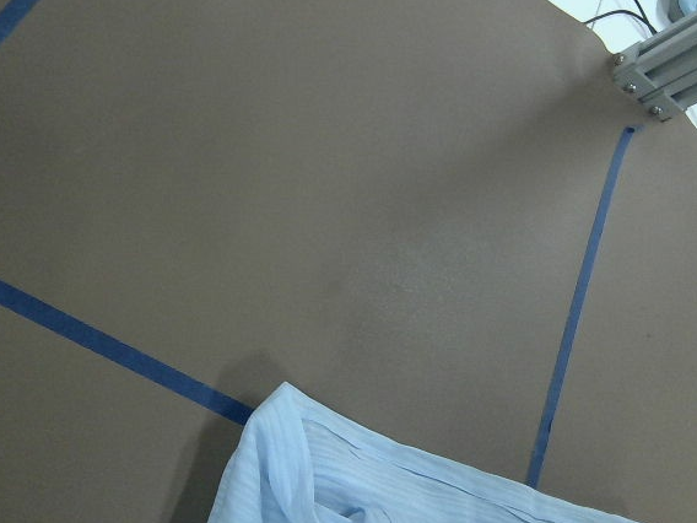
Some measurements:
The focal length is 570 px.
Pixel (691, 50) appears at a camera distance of 0.434 metres.
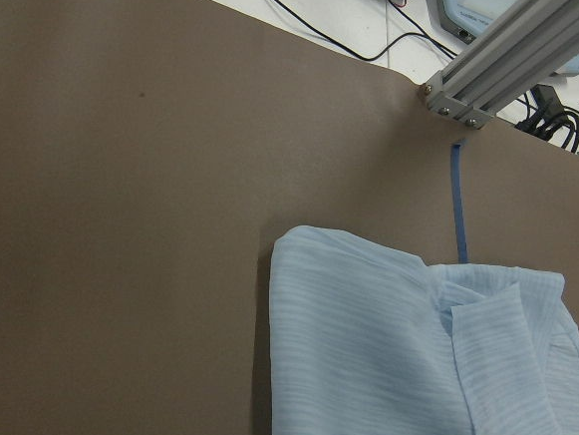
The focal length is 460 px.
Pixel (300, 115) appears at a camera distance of 0.373 metres.
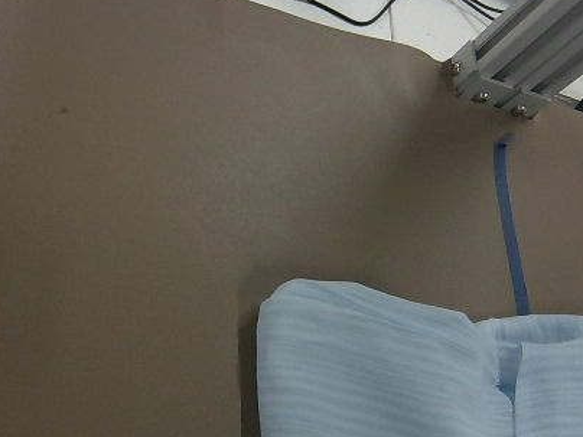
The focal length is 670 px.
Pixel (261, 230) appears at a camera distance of 0.350 metres.
